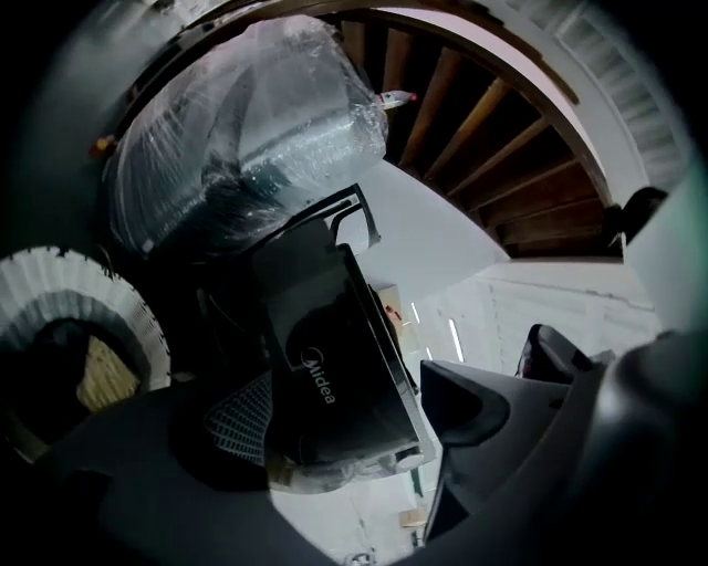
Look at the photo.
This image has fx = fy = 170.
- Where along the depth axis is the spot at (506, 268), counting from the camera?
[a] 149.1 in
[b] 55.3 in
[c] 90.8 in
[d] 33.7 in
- [b]
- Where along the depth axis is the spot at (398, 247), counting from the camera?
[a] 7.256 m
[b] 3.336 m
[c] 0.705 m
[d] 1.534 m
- [d]
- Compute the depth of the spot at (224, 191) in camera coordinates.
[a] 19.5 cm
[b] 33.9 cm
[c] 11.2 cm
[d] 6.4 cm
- [b]
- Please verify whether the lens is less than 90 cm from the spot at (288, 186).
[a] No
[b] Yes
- [b]
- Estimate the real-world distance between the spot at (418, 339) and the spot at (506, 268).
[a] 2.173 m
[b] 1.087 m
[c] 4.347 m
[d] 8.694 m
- [c]
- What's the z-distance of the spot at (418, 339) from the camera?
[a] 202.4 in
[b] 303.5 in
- [a]
